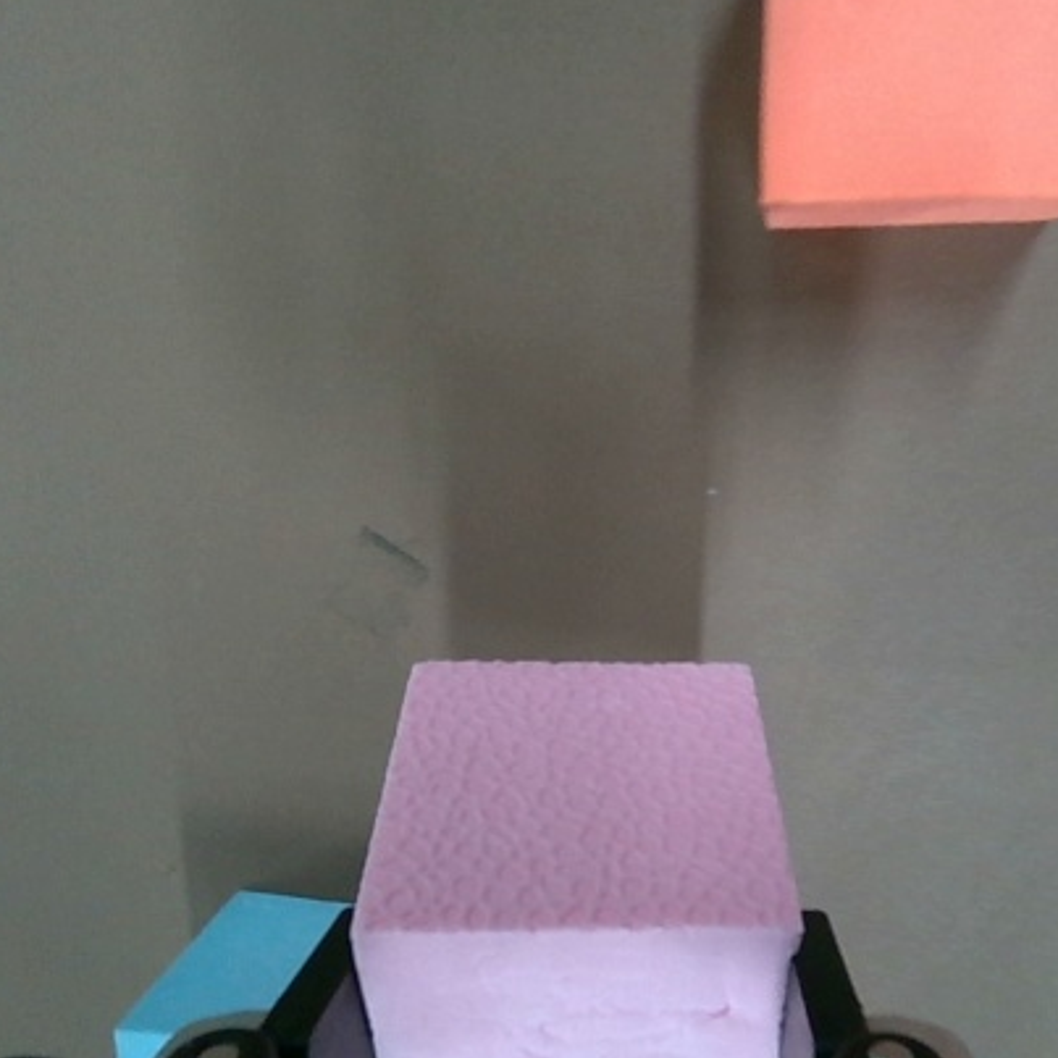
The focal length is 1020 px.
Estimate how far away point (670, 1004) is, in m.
0.142
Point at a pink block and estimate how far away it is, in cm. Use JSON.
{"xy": [568, 954], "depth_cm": 13.7}
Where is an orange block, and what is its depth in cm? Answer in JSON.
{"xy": [964, 85], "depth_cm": 15.6}
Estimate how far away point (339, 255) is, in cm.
23.4
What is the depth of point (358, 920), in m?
0.135
